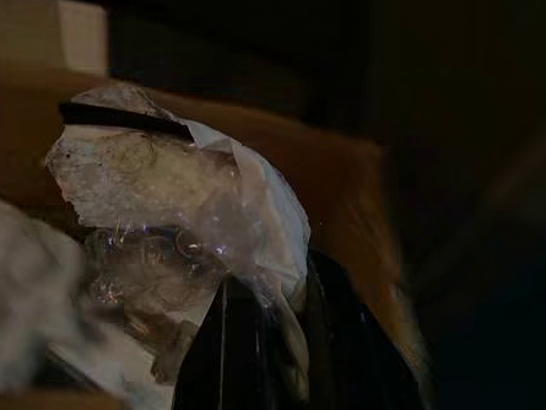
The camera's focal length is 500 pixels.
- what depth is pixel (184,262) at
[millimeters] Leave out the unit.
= 107
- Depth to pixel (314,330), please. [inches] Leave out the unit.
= 3
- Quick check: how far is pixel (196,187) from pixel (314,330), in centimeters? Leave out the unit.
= 4
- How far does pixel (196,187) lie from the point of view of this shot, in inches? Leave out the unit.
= 4
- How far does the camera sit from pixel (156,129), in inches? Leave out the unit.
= 4
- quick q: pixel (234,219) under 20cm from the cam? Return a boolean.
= True
